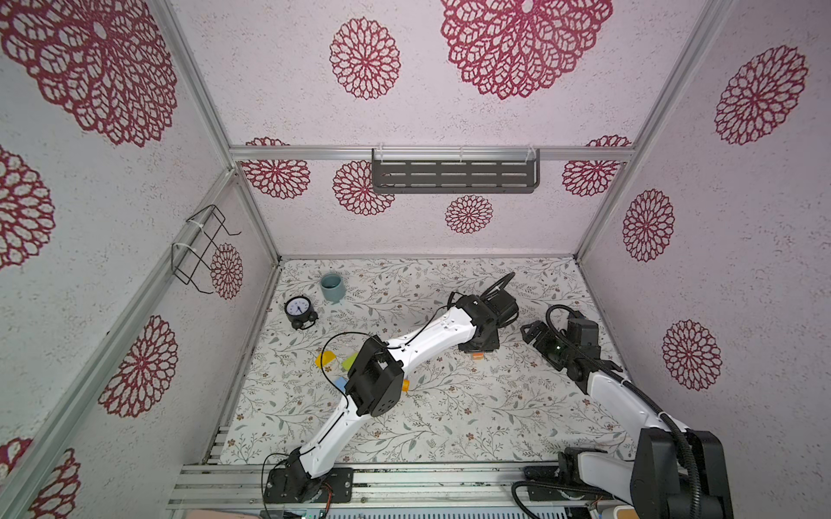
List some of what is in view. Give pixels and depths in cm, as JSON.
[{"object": "teal ceramic cup", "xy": [333, 289], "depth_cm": 105.8}, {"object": "black alarm clock", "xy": [299, 309], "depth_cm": 105.0}]
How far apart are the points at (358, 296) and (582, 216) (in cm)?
84.6
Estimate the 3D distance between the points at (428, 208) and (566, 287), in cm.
56.8
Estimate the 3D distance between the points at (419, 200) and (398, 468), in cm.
80.9
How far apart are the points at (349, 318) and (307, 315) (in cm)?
13.1
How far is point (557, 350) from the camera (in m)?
0.763
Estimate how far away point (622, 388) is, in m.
0.556
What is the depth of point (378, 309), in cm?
108.8
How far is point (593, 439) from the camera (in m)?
0.827
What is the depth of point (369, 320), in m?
1.056
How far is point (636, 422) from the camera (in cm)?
48.9
